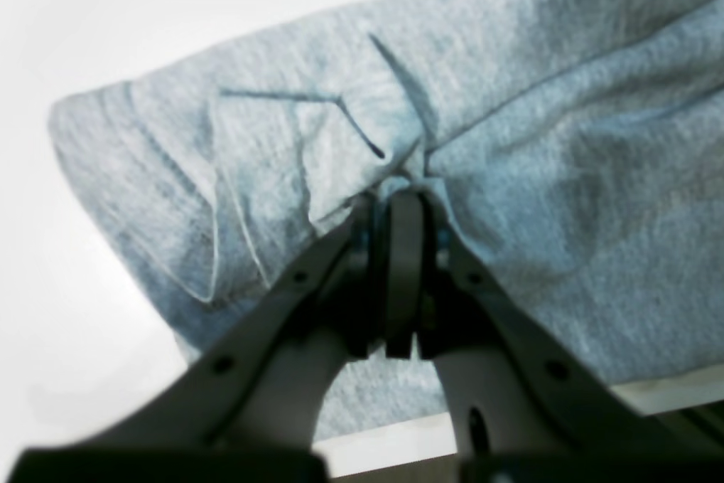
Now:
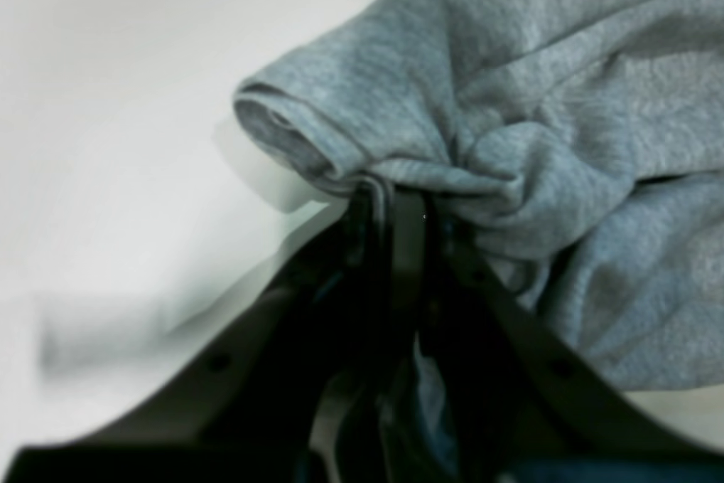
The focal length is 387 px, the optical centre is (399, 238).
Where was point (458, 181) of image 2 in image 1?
moved
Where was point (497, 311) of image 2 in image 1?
on the gripper
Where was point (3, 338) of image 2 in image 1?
out of view
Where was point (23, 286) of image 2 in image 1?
out of view
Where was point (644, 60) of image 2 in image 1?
out of view
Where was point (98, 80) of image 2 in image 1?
out of view
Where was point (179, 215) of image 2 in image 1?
out of view
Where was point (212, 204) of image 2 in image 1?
out of view
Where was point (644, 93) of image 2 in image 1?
out of view
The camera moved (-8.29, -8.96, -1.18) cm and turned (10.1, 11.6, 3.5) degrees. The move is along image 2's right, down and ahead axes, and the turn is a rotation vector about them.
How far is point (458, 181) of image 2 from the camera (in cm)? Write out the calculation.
In image 1: it moved, so can't triangulate
Depth by eye ~ 11.4 cm
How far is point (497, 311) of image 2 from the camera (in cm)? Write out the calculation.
In image 1: it moves with the camera, so can't triangulate
Depth by eye ~ 7.5 cm
